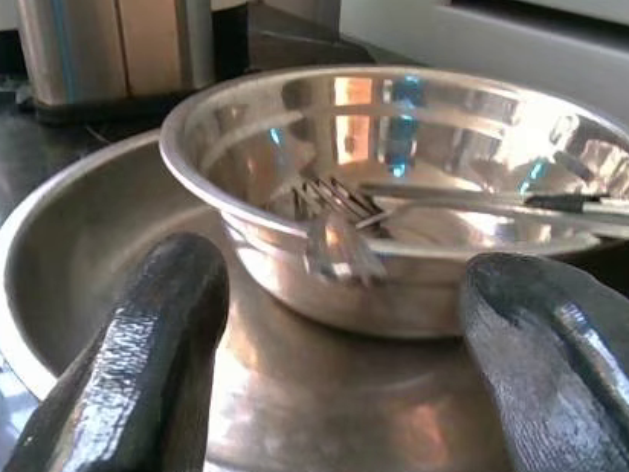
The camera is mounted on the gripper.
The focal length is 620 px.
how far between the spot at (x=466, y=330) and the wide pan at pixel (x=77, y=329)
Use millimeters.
Roughly 109 mm
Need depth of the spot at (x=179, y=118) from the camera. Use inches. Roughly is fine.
Roughly 8 in
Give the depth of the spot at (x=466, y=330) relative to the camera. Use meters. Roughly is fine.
Roughly 0.10 m
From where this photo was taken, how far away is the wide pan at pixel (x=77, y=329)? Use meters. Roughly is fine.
Roughly 0.16 m
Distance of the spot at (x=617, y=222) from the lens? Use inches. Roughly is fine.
Roughly 6 in
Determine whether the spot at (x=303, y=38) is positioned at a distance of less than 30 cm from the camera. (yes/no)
No
